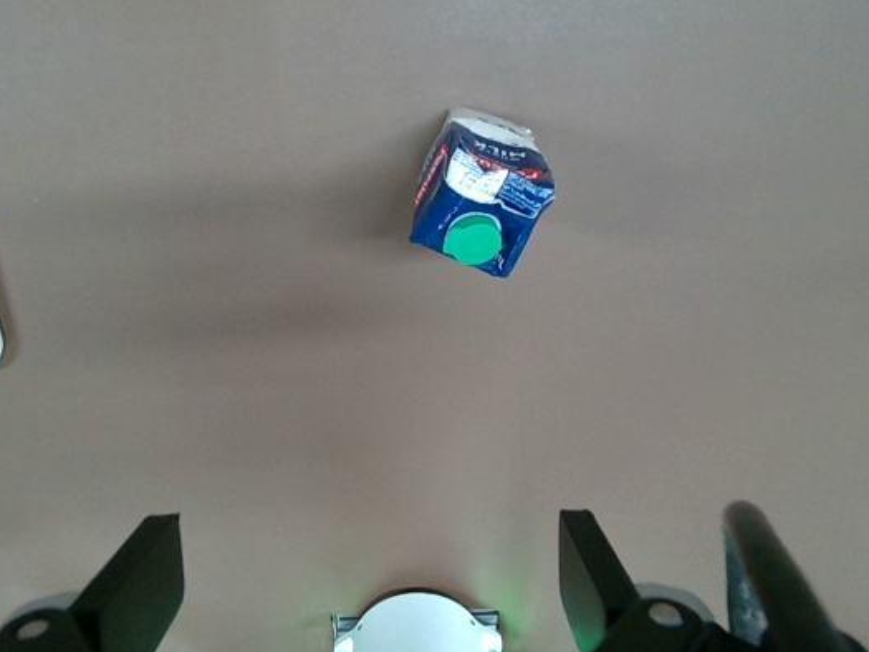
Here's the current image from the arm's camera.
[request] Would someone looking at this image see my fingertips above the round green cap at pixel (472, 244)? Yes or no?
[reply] no
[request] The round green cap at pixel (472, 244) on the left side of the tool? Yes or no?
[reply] no
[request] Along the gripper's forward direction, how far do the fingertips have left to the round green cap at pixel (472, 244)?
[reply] 22.1 cm
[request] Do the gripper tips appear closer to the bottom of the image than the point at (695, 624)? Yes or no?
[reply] no
